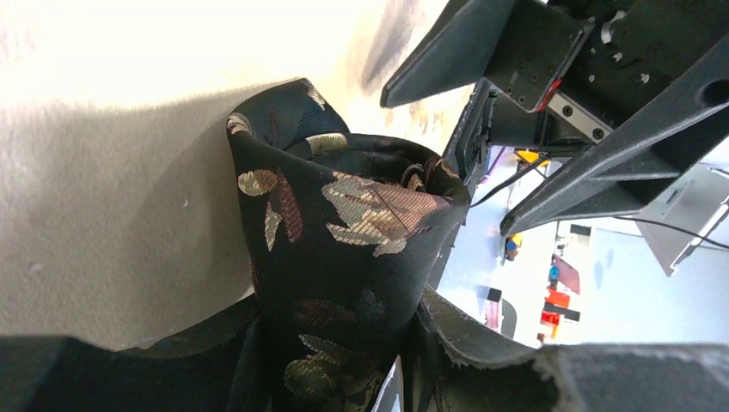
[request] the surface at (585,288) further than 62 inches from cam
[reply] Yes
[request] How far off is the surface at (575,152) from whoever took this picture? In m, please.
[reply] 0.378
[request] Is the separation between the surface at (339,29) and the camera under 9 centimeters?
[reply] No
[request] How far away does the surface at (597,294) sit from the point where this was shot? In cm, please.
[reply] 326.1
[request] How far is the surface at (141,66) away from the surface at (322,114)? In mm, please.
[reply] 69
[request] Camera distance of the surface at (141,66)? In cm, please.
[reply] 9.5
